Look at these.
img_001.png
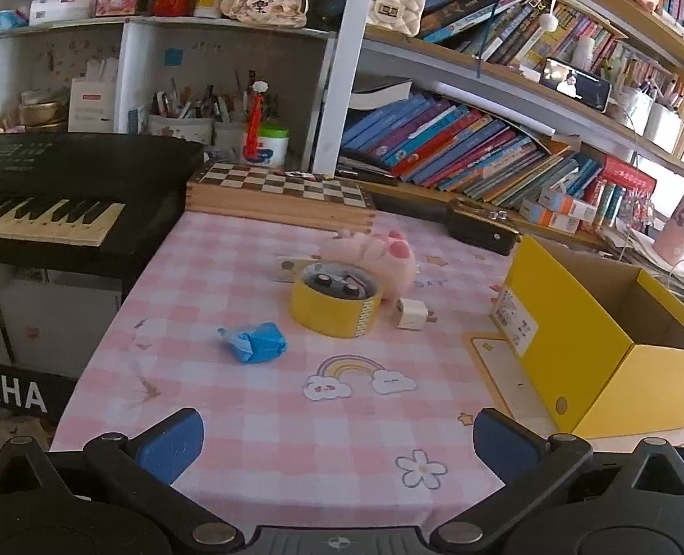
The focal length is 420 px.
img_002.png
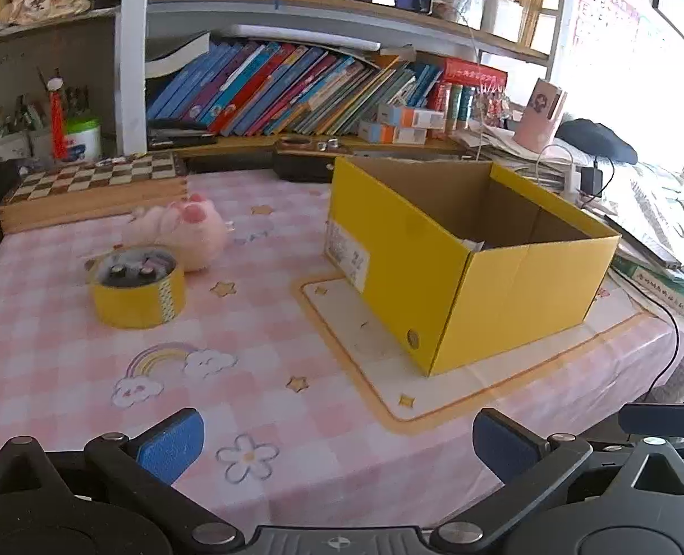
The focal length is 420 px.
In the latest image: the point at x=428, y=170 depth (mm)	484
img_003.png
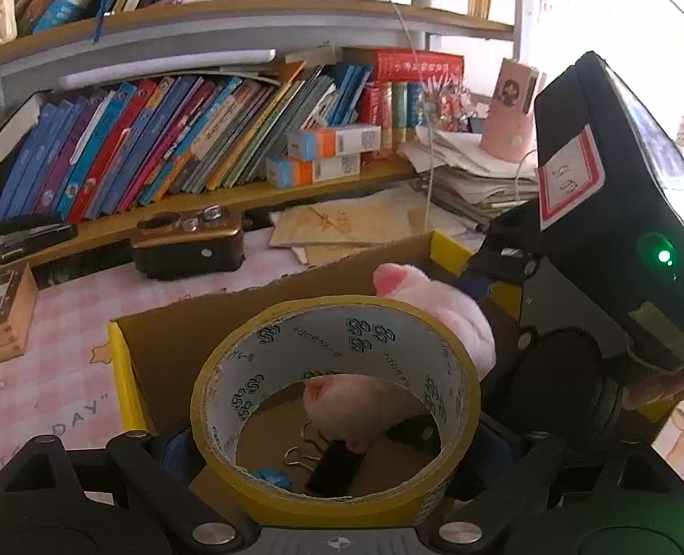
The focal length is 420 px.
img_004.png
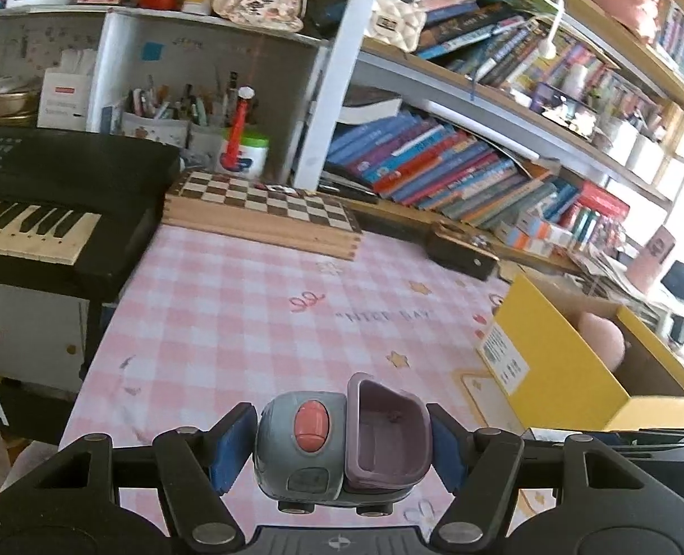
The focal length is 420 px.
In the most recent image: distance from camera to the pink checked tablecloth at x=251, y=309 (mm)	442
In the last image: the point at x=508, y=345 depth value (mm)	458
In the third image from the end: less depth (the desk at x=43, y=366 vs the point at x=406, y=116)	desk at x=43, y=366
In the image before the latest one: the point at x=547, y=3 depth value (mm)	1004
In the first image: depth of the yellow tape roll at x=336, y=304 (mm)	389
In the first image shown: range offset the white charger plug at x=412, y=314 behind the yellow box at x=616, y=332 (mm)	134
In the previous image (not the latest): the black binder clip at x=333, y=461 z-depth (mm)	252
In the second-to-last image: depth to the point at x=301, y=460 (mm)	269
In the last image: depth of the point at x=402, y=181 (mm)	825
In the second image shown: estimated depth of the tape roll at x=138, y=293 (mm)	321
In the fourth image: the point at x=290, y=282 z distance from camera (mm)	518
